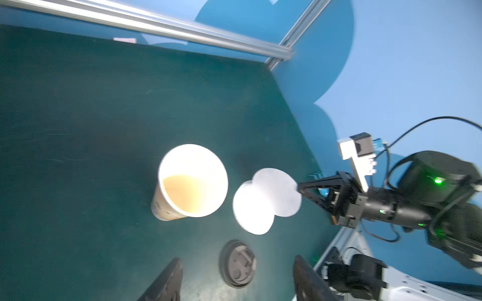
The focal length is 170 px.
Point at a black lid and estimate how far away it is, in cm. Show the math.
Pixel: (236, 258)
Edge pixels: (220, 264), (256, 264)
Size in pixels = 256 − 220 = 36 px
Real size ≈ 8.1 cm
Depth = focal length × real size ÷ size in pixels = 170 × 8.1 ÷ 36 = 38.2 cm
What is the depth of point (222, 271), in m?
0.350
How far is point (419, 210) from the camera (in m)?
0.275
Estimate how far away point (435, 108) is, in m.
0.431
